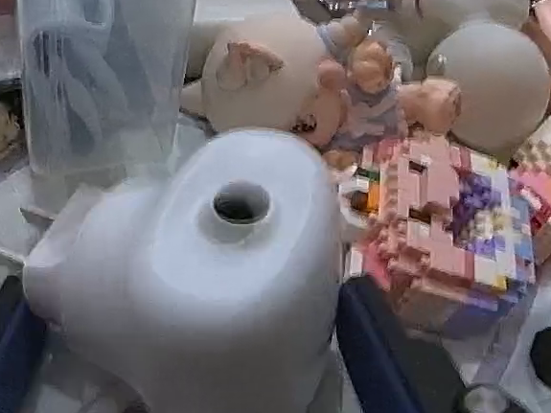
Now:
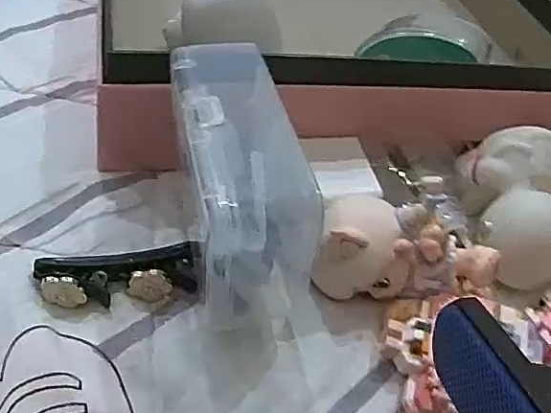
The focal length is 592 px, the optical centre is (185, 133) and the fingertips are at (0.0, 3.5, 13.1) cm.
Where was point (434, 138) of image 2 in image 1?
out of view
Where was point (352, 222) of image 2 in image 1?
[258, 37]
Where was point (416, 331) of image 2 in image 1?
[358, 180]
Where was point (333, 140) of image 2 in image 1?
out of view
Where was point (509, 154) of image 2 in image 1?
out of view
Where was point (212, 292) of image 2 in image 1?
[32, 102]
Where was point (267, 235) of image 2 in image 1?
[115, 12]
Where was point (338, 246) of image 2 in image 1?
[240, 66]
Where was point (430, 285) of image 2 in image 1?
[371, 130]
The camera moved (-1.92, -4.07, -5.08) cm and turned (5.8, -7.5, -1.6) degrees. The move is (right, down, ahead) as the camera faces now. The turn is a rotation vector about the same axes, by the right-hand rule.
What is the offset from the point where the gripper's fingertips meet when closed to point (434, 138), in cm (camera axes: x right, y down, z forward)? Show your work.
Same point in image 1: out of view, so can't triangulate
Estimated depth: about 26.6 cm
Right of the camera: about 12.0 cm
Down from the camera: about 0.2 cm
Offset = (right, down, depth) - fingertips = (12.0, 0.2, 26.6) - (0.0, 3.5, 13.1) = (12.0, -3.3, 13.5) cm
Between the fingers? no
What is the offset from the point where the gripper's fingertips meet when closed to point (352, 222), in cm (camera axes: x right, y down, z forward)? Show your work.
Same point in image 1: (258, 37)
Lens distortion: small
Corrected for the turn = (258, 37) rotated by (-5.8, 7.5, 1.6) degrees = (339, 99)
Shift in y = 99 - 222 = -123 px
Pixels from centre = 99 - 133 = -34 px
Depth = (focal length * move down - pixels from centre * move ahead) / shift = (592 * (-4.07) - (-34) * (-5.08)) / (-123) = (-2409.44 - 172.72) / (-123) = -2582.16 / (-123) = 21.0 cm
Right of the camera: about 6.1 cm
Down from the camera: about 3.3 cm
Offset = (right, down, depth) - fingertips = (6.1, 3.3, 21.0) - (0.0, 3.5, 13.1) = (6.1, -0.2, 7.9) cm
Between the fingers? no
